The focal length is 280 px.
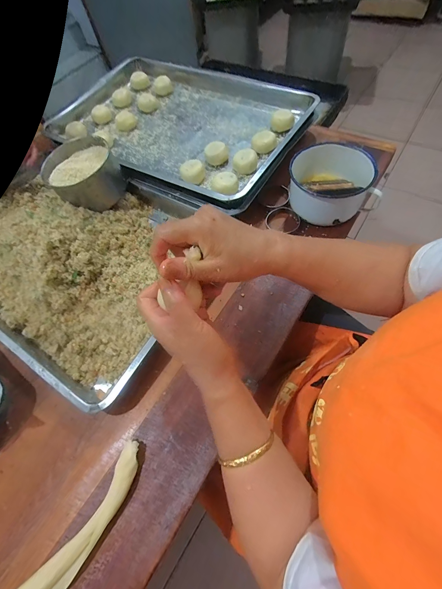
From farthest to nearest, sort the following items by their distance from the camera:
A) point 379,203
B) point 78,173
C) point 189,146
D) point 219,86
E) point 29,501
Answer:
point 379,203 → point 219,86 → point 189,146 → point 78,173 → point 29,501

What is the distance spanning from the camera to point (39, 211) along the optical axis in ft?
1.80

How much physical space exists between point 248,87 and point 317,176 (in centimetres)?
34.5

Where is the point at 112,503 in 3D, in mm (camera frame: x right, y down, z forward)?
(-141, 271, 358)

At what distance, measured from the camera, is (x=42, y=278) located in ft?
1.53

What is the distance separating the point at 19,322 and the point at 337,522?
543 millimetres

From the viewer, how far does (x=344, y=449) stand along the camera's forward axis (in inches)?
7.62

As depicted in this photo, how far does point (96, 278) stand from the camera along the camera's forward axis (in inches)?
20.57

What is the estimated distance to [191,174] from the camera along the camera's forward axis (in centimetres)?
58.9

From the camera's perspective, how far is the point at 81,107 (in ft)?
2.56

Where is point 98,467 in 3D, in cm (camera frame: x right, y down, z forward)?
(-17.4, 24.5, 39.2)

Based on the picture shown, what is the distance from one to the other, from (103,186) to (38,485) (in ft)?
1.65

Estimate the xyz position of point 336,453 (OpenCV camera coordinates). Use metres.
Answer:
(0.085, 0.118, 0.201)

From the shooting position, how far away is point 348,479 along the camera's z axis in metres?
0.18

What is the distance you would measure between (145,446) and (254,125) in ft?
2.40

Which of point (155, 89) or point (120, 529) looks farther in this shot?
point (155, 89)

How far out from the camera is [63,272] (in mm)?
490

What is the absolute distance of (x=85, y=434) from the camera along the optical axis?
41.6 cm

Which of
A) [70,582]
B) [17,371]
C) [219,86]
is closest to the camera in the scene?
[70,582]

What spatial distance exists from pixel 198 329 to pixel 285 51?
277.3 cm

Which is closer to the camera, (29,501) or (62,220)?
(29,501)

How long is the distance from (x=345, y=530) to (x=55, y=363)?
1.496 feet

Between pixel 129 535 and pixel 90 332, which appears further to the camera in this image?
pixel 90 332
